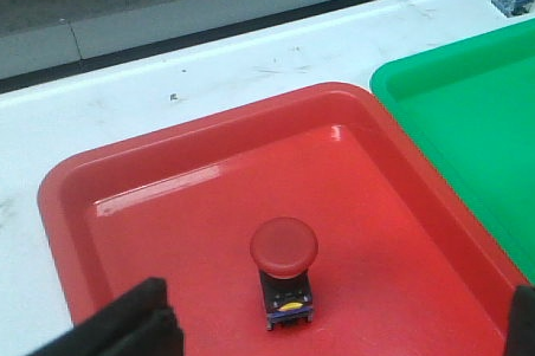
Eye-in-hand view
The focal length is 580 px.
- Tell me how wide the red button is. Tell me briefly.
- Edge to edge, the red button spans 36 millimetres.
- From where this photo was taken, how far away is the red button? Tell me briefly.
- The red button has a depth from the camera of 322 millimetres.
